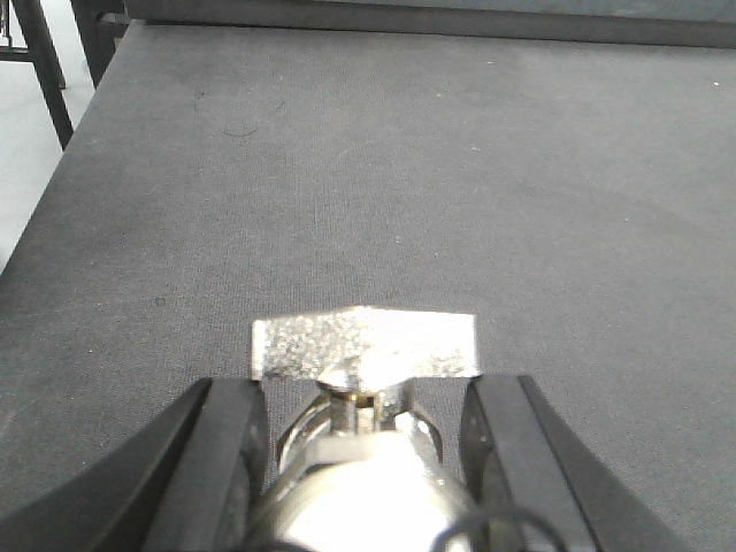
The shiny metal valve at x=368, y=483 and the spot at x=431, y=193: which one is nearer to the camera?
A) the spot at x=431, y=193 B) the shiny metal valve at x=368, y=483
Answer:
B) the shiny metal valve at x=368, y=483
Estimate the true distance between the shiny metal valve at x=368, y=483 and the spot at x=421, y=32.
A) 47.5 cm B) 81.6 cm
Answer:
B) 81.6 cm
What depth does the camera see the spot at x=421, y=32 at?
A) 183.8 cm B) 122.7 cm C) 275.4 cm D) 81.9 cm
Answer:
D) 81.9 cm
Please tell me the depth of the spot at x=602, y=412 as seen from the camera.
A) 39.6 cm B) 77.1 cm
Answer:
A) 39.6 cm
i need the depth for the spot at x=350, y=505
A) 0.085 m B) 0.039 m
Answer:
A) 0.085 m
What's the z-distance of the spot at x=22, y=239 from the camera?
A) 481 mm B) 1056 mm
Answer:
A) 481 mm
